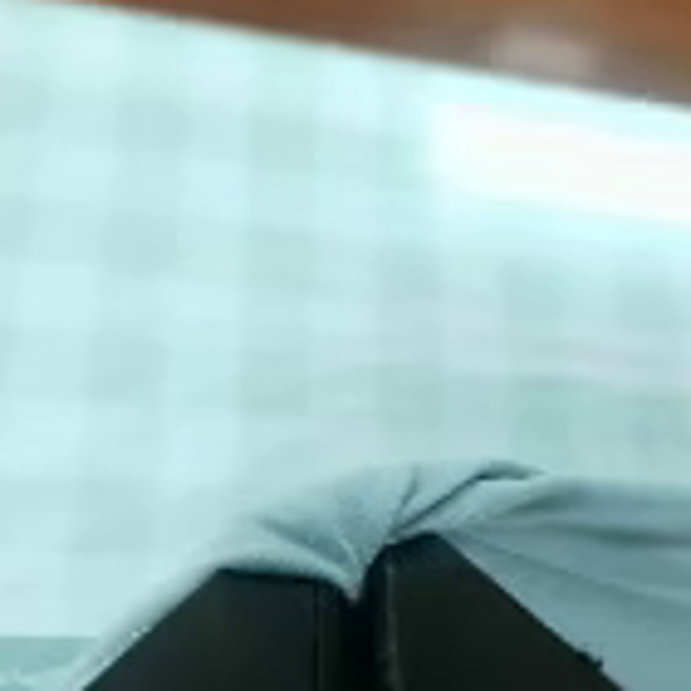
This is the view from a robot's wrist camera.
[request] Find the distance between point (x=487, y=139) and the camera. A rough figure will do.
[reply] 724 millimeters
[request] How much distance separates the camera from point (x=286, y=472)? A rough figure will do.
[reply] 602 millimeters
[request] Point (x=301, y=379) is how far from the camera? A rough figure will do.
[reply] 627 millimeters
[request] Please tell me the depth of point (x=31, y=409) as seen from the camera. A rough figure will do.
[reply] 581 millimeters
